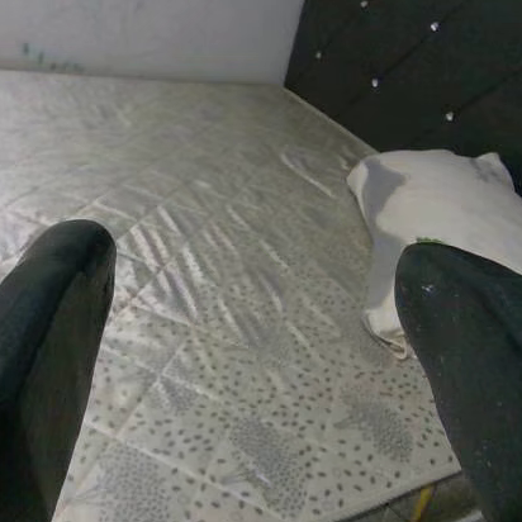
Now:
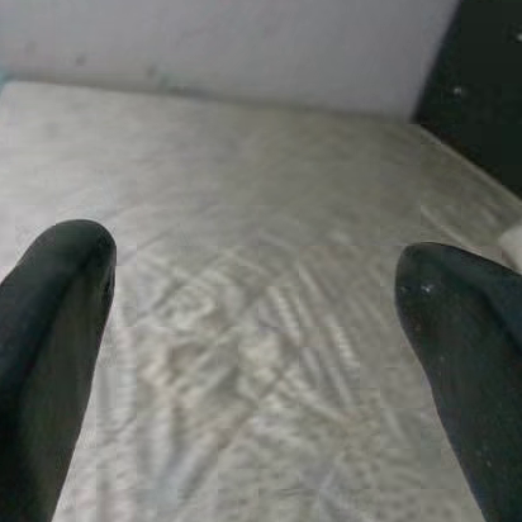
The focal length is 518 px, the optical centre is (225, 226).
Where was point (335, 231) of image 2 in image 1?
[198, 180]
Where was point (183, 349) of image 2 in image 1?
hidden
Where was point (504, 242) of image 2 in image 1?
[349, 180]
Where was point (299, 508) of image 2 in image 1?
[141, 389]
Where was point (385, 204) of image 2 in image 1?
[248, 156]
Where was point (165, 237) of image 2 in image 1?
[33, 193]
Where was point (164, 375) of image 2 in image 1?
hidden
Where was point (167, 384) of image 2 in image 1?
hidden
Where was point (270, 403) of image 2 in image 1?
[122, 316]
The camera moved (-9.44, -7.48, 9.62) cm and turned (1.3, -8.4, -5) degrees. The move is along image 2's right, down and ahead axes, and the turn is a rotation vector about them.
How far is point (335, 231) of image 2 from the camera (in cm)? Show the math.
In image 1: (198, 180)
Lens distortion: small
With the camera's turn undone = (198, 180) rotated by (-1.3, 8.4, 5) degrees = (278, 193)
Parallax in x = 278 - 335 = -57 px
Pixels from centre = 278 - 225 = 53 px
Depth = (focal length · move right - pixels from centre · move ahead) / parallax = (518 · (-9.44) - 53 · 9.62) / (-57) = (-4889.92 - 509.86) / (-57) = -5399.78 / (-57) = 94.7 cm
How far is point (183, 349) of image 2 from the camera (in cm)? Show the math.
In image 1: hidden, so can't triangulate
Estimated depth ≈ 61.9 cm
